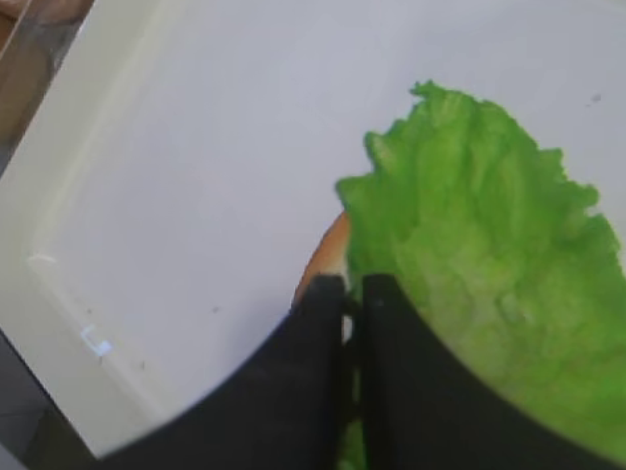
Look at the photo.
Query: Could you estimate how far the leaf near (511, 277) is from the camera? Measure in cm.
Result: The depth is 13.8 centimetres.
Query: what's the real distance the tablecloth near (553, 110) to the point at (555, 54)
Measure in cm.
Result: I can't see the tablecloth here.
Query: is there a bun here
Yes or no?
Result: yes
